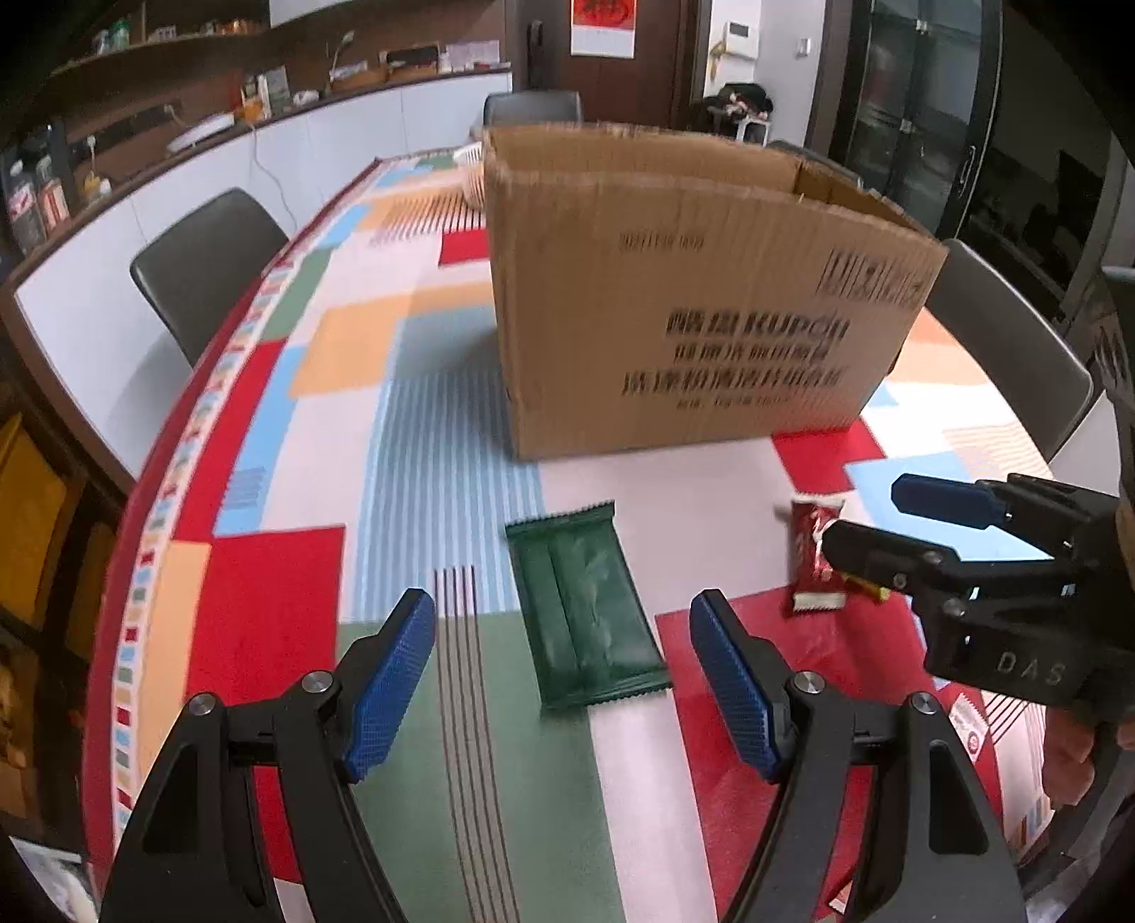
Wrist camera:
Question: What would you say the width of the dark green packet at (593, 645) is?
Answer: about 5.0 cm

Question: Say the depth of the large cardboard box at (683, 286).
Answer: about 15.5 cm

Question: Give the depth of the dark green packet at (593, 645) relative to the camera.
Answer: about 17.2 cm

